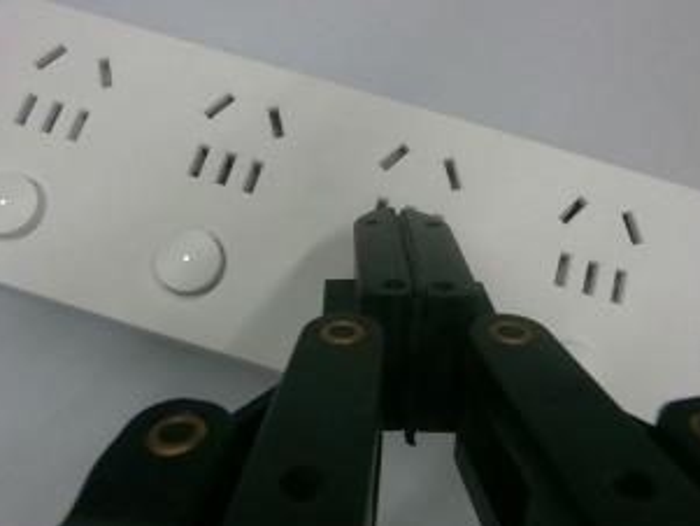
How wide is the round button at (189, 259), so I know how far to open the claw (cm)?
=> 1.5 centimeters
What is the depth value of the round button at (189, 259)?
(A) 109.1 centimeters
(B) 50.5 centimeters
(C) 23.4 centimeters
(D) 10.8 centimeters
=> D
